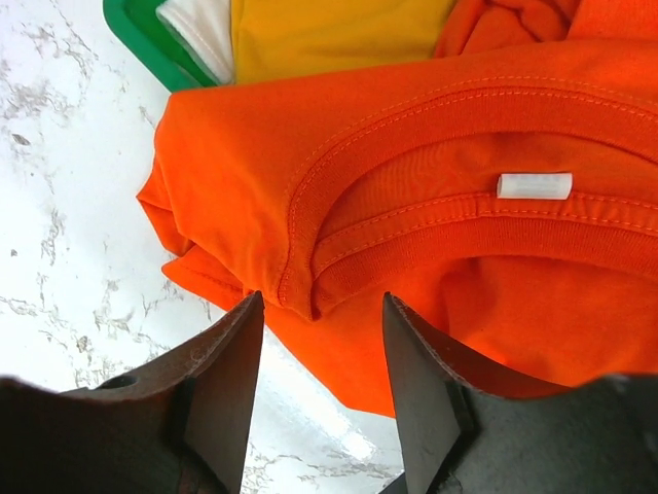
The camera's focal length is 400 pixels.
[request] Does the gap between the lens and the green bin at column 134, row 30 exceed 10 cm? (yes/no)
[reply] yes
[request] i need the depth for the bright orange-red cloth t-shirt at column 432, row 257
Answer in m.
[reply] ~0.16 m
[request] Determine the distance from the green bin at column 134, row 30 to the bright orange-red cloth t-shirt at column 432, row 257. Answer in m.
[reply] ~0.19 m
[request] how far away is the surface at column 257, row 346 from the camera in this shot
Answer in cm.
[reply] ~13 cm
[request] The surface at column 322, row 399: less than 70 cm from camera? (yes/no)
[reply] yes
